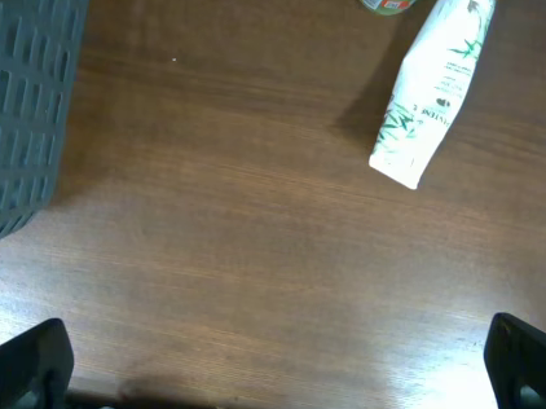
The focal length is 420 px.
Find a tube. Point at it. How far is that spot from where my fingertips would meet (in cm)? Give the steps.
Where the fingertips would meet: at (278, 340), depth ≈ 9.5 cm
Tube: at (445, 49), depth ≈ 38.4 cm
Ahead = object depth − fingertip depth = 38.4 − 9.5 = 28.9 cm
Right of the fingertips ≈ 15.0 cm
Down from the fingertips ≈ -16.4 cm
Total distance = √(ahead² + right² + down²) = √(28.9² + 15.0² + (-16.4)²) = 36.5 cm
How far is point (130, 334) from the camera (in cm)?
42.1
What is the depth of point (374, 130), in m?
0.42
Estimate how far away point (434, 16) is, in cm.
39.0
